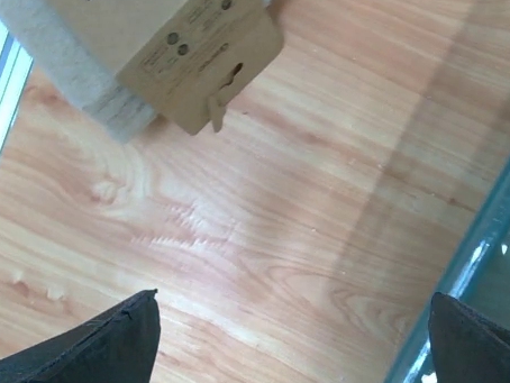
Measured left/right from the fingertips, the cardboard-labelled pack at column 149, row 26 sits 62 millimetres to the left.
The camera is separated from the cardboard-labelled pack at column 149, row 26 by 207 millimetres.
